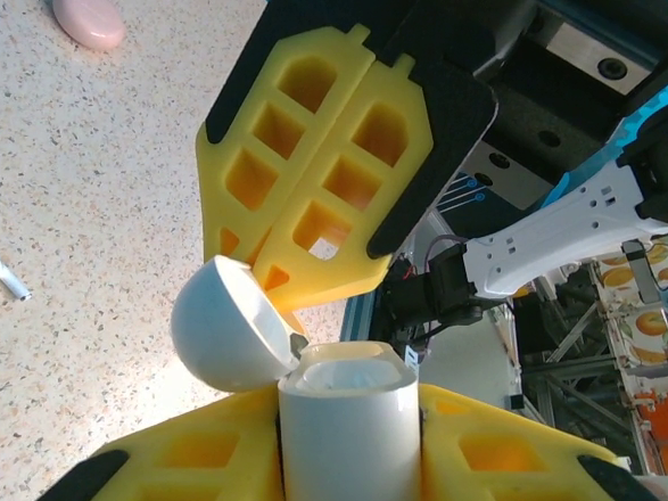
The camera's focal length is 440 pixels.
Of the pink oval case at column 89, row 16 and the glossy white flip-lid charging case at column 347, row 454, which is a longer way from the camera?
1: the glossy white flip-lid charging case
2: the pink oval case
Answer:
2: the pink oval case
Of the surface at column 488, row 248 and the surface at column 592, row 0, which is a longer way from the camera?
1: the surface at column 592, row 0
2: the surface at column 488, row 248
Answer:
2: the surface at column 488, row 248
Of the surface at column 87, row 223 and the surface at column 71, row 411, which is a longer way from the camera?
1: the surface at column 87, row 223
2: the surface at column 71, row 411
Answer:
1: the surface at column 87, row 223
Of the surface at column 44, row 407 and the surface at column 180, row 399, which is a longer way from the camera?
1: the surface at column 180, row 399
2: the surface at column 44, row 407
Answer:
1: the surface at column 180, row 399
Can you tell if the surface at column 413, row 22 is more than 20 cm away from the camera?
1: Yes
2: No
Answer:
2: No
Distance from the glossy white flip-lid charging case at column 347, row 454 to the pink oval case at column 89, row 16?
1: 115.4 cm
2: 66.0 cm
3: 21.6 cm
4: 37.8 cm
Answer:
4: 37.8 cm
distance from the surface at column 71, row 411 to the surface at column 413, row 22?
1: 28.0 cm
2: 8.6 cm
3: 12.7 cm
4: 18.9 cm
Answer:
1: 28.0 cm
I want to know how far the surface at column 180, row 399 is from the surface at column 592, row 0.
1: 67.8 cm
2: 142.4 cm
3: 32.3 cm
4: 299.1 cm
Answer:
3: 32.3 cm
